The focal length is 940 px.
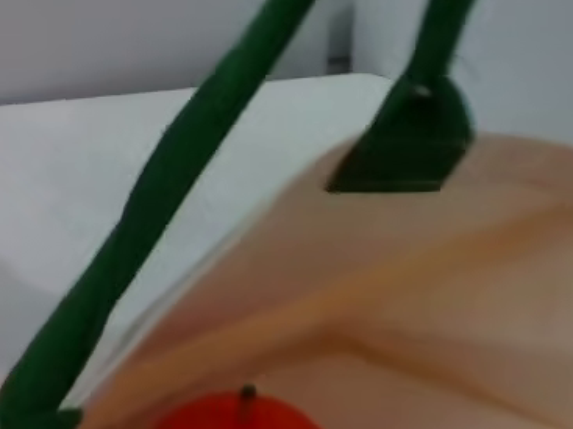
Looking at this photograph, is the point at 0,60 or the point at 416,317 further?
the point at 0,60

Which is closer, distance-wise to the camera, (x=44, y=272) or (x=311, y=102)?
(x=44, y=272)

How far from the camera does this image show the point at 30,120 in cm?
74.4

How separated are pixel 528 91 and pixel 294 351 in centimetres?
29.1

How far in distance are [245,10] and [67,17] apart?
15.4cm

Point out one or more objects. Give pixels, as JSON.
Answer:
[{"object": "handbag", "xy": [516, 294]}]

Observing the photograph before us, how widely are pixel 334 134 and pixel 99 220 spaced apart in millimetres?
212

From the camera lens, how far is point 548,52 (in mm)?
639

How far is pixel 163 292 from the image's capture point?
0.539m

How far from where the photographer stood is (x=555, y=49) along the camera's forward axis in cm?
63.2

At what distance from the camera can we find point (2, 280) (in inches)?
21.55

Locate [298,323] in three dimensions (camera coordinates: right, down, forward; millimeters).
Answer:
(6, 56, 484)

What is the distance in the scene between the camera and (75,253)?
22.65 inches

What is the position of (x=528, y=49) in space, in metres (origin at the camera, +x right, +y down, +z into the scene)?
(0.168, -0.115, 0.658)

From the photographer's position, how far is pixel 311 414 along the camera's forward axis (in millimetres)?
447

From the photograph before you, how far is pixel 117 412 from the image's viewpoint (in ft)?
1.413

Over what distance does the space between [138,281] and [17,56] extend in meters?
0.315
